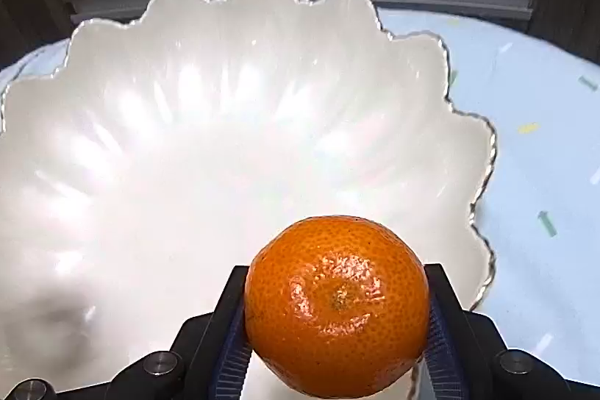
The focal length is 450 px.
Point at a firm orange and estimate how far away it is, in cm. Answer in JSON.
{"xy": [339, 306], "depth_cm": 9.3}
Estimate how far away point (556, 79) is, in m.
0.285
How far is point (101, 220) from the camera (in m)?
0.247
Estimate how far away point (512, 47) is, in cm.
30.9
